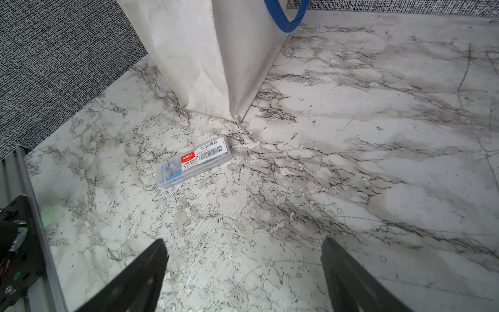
Query: After a 0.32 m push forward along its pointing axis, is the end effector still shy of the bag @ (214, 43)?
Result: Nope.
Query: Determine whether the bag is positioned to the right of the gripper in the frame.
Result: Nope.
Query: How big a vertical shift, in the gripper frame, aims the gripper at the bag?
Result: Up by 0.10 m.
